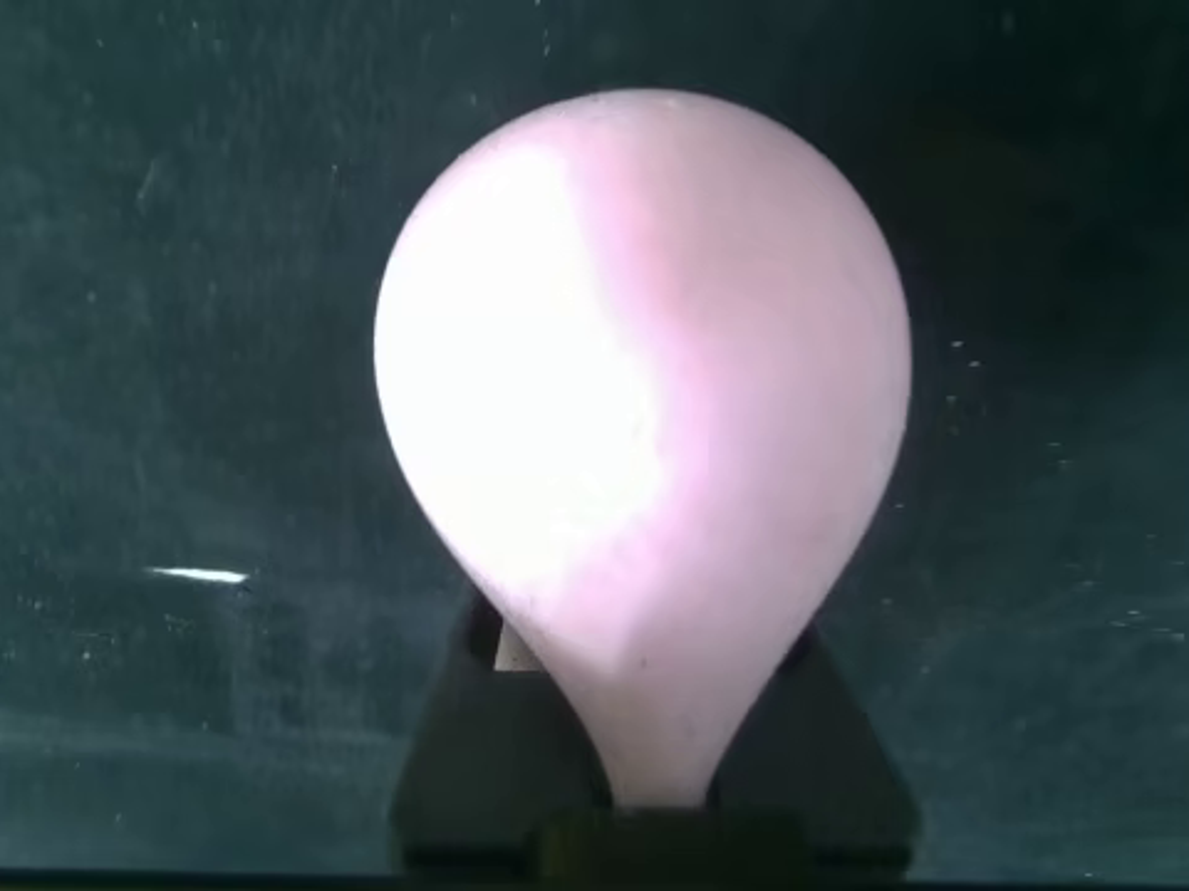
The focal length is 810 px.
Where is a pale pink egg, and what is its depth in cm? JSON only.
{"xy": [642, 394], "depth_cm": 7.3}
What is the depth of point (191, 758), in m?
0.184
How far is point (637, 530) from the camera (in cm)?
7.5
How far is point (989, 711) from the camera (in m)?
0.165
